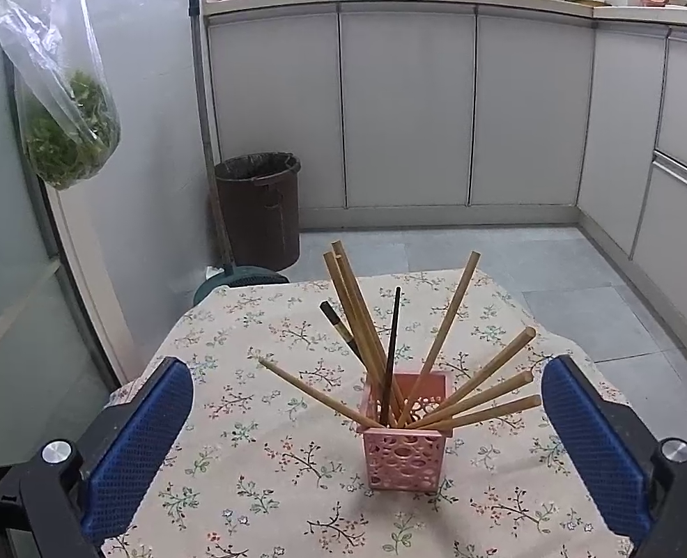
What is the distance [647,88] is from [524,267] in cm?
64.2

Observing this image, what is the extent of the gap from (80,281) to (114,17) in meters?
0.538

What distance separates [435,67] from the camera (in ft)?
3.747

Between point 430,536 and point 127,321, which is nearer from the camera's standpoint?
point 430,536

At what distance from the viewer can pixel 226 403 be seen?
49.5cm

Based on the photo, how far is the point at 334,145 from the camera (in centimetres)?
129.3

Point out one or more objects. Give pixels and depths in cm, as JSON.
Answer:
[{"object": "pink perforated square holder", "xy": [405, 448], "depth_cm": 34.7}, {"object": "dark round waste bin", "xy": [258, 204], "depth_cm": 112.5}, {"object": "floral-print tablecloth", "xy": [300, 553], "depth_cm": 33.1}]

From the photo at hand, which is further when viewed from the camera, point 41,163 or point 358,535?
point 358,535

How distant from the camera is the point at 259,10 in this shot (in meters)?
1.066

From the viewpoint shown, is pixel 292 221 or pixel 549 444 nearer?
pixel 549 444

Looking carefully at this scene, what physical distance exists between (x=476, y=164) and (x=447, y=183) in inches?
4.51

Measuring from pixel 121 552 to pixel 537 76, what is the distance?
1457 millimetres

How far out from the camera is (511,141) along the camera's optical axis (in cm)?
125.0

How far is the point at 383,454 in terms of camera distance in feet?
1.164

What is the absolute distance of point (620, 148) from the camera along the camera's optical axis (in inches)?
40.11

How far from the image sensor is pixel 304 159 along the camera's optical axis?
132.3 centimetres

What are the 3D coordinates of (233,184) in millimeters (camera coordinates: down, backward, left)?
(-244, -1090, 294)

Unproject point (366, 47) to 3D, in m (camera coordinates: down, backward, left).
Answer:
(-0.670, -1.120, -0.059)
